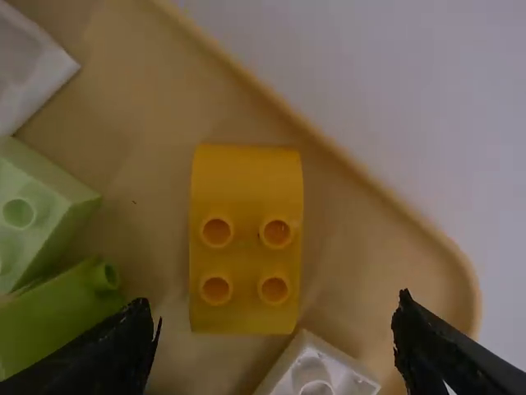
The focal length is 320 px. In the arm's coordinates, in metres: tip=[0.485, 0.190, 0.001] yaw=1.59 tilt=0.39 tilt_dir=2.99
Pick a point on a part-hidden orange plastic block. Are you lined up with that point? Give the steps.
Part-hidden orange plastic block: at (247, 188)
Spot straight below the gripper: (271, 317)
Error right in the image: about -0.006 m
Error up in the image: about 0.038 m
Image right, in the arm's axes = (cos(yaw), sin(yaw)) = (cos(1.59), sin(1.59)) = (-0.019, 1.000)
Image up, in the arm's axes = (-sin(yaw), cos(yaw)) = (-1.000, -0.019)
Move = error right * image right + error up * image up = -0.006 * (-0.019, 1.000) + 0.038 * (-1.000, -0.019) = (-0.038, -0.007) m
Goal = tip + move = (0.485, 0.190) + (-0.038, -0.007) = (0.447, 0.183) m
Distance to move = sqrt((-0.038)^2 + (-0.007)^2) = 0.039 m
Lined up (within 0.02 m)? 0.039 >= 0.02, so no
